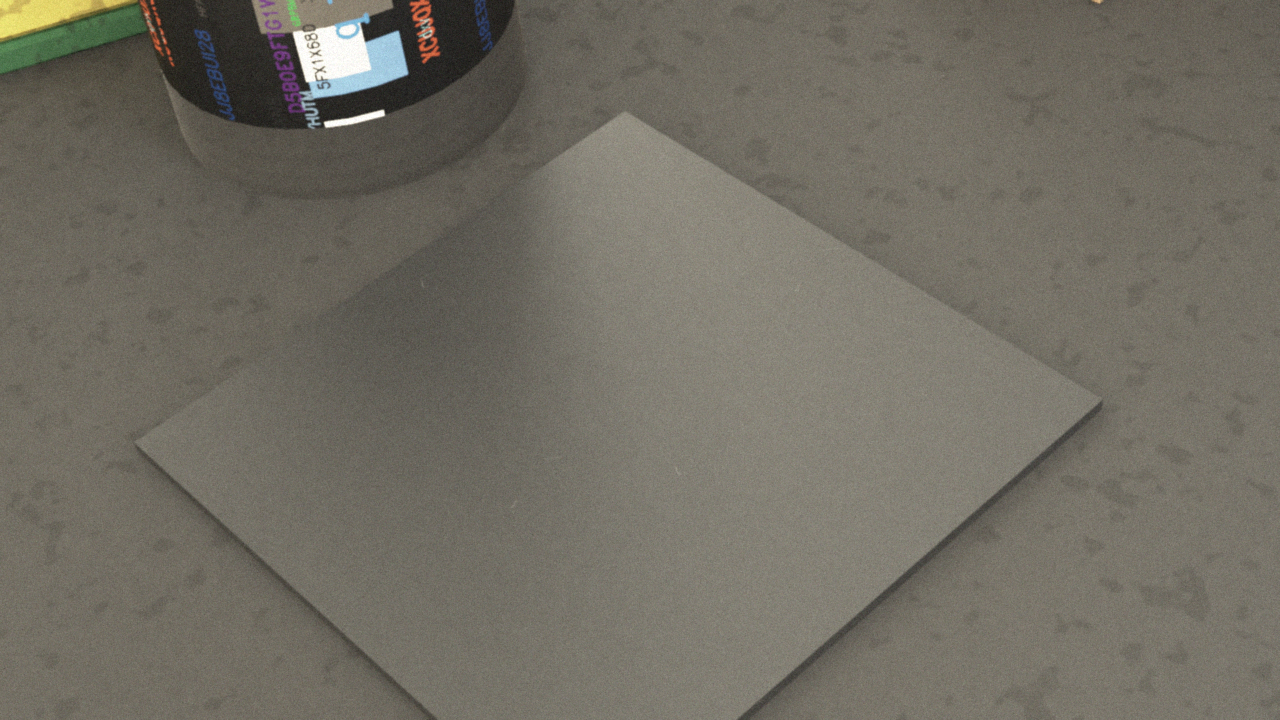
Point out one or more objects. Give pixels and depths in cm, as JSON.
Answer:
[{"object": "tile", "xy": [615, 445], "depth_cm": 29.0}]

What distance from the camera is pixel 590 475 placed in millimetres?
286

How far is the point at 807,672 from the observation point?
26.3 centimetres

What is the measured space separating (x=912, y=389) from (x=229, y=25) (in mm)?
116

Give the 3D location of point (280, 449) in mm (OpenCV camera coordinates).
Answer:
(-51, 13, 296)

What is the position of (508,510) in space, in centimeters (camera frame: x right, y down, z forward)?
(-1.8, 2.1, 28.3)

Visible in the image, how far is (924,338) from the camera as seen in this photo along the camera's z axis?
298mm

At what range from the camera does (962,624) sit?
26.5 cm

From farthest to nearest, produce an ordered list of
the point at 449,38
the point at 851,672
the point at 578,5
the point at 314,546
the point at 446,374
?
1. the point at 578,5
2. the point at 449,38
3. the point at 446,374
4. the point at 314,546
5. the point at 851,672

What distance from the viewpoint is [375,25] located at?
0.314 meters

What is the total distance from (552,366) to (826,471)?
1.77 inches

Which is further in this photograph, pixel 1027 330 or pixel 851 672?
pixel 1027 330

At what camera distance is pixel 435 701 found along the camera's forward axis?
26.2 cm

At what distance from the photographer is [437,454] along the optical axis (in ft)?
0.958

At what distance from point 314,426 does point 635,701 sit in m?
0.069

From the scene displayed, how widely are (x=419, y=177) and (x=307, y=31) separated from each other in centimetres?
3.5

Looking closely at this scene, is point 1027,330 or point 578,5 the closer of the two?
point 1027,330

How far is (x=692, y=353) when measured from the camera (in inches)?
11.84
